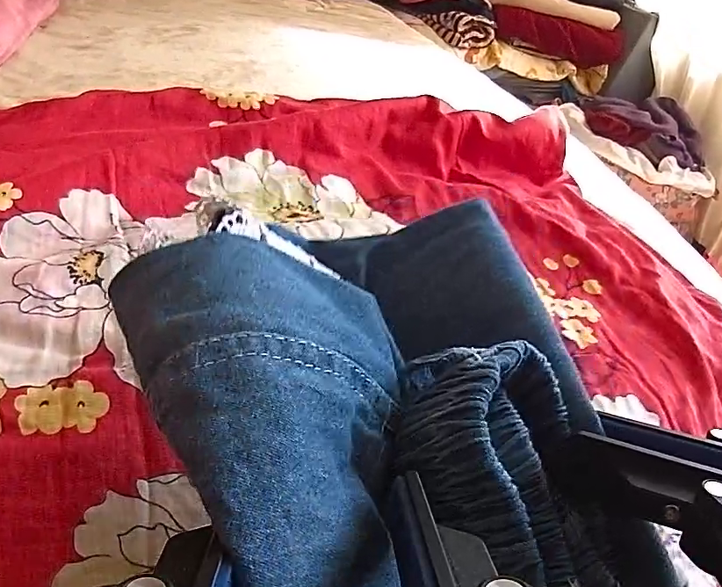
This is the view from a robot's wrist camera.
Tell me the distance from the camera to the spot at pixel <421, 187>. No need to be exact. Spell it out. forty-four centimetres
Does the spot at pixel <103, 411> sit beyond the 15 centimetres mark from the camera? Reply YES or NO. YES
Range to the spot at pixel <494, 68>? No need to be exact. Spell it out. one hundred fifty-seven centimetres
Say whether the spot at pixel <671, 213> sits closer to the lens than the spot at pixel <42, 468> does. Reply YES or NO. NO
